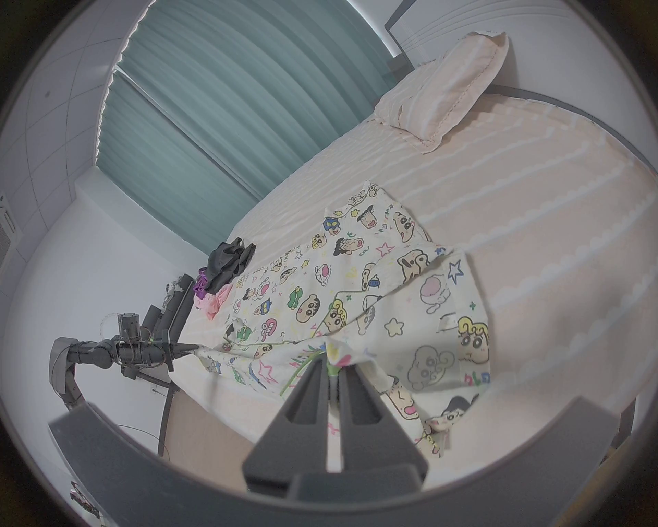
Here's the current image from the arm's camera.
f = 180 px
(1) Say the depth of the point at 463,354. Answer in inches. Tell me briefly.
Solution: Looks like 5.0 inches.
(2) camera to the point at 258,272 longer than camera to the point at 337,207? True or false?
Solution: true
(3) What is the direct line distance between the point at 338,266 and the point at 258,272? Answer in inches. Tell me briefly.
Solution: ~13.0 inches
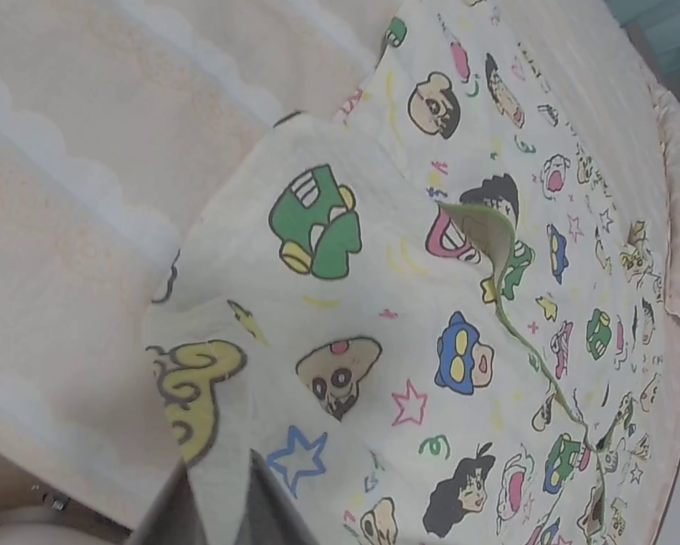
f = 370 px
(4) Say the depth of the point at 295,16. Answer in inches. Tell me briefly.
Solution: Looks like 6.8 inches.
(5) camera to the point at 518,6 longer than camera to the point at 314,113? True or false?
Solution: true
(6) What is the direct line distance between the point at 402,339 and the point at 314,113? Answer in inches. Tell me briefly.
Solution: ~4.4 inches
